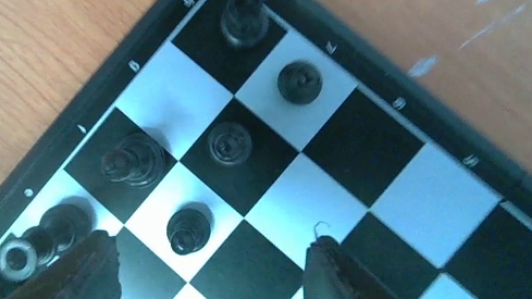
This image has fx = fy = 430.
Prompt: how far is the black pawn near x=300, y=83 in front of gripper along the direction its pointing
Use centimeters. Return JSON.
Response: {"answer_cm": 6.4}

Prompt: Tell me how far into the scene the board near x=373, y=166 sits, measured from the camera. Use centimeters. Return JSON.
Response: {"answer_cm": 15.2}

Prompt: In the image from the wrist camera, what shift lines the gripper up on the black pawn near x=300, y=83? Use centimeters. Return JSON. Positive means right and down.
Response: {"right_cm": 2.9, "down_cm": -1.6}

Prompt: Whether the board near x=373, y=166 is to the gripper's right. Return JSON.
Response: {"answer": true}

